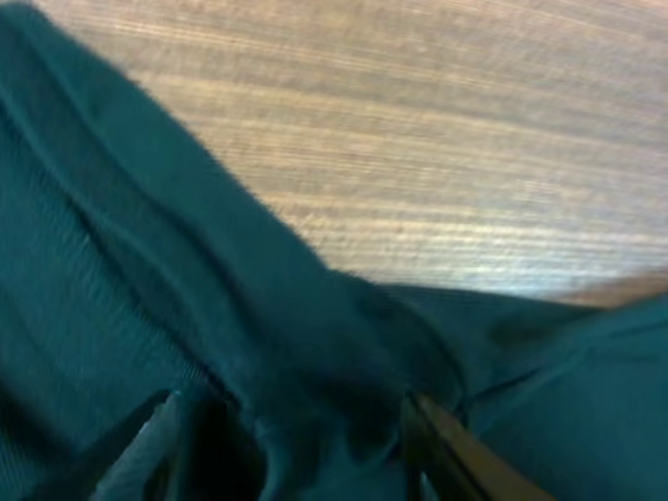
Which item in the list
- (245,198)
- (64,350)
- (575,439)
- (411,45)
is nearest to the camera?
(64,350)

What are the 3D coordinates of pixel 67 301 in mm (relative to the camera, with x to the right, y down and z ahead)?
(-64, 12, 103)

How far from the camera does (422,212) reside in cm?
15.8

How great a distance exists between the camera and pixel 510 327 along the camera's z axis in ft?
0.496

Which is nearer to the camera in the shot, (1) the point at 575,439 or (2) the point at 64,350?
(2) the point at 64,350

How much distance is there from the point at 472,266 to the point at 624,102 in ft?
0.395

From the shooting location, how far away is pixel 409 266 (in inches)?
5.93

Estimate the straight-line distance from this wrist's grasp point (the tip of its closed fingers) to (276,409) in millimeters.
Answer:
16

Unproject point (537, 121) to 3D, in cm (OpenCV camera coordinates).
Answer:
(8.2, -5.2, 18.9)

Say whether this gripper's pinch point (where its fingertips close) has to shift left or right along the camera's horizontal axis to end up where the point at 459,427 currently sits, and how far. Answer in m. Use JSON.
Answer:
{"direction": "right", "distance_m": 0.030}

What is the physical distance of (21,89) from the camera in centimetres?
10.8

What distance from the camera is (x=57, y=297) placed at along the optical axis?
0.103m

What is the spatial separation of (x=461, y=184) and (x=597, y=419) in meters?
0.090

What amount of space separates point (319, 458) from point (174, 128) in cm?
9.8

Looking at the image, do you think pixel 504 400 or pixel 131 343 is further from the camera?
pixel 504 400

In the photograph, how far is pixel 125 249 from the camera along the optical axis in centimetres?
10.9

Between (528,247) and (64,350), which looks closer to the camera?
(64,350)

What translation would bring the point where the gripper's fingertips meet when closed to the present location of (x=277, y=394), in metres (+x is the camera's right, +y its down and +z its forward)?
(-0.005, 0.002, 0.016)

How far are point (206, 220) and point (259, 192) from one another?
26mm

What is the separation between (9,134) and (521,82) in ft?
0.607

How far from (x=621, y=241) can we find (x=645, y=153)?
0.048 m

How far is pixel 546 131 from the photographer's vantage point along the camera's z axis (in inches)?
7.46

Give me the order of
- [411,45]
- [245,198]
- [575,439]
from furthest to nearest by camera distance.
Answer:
[411,45]
[575,439]
[245,198]

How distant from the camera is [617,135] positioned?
8.03 inches

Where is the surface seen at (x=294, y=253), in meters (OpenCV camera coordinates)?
(-0.011, 0.001, 0.126)

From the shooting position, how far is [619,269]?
183 millimetres

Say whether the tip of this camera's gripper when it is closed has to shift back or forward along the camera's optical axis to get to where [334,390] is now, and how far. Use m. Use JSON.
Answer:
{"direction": "forward", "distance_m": 0.023}
